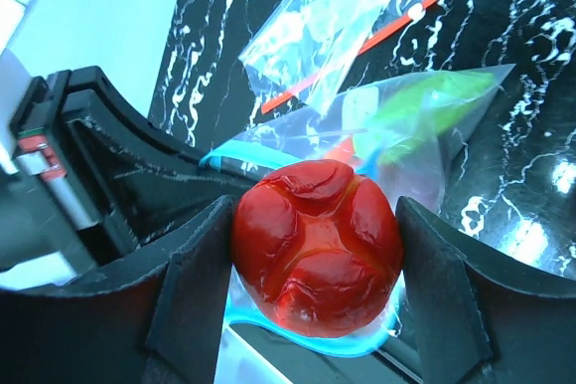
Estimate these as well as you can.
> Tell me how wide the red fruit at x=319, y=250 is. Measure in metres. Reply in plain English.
The width of the red fruit at x=319, y=250 is 0.054 m.
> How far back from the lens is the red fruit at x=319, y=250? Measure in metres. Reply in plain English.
In this image, the depth of the red fruit at x=319, y=250 is roughly 0.119 m.
